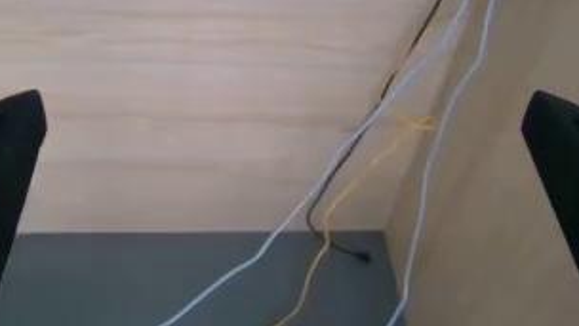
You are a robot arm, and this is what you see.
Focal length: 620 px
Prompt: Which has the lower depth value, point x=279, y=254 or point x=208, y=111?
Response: point x=208, y=111

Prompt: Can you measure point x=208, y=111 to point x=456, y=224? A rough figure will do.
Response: 0.42m

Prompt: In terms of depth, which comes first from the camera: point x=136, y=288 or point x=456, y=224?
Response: point x=456, y=224

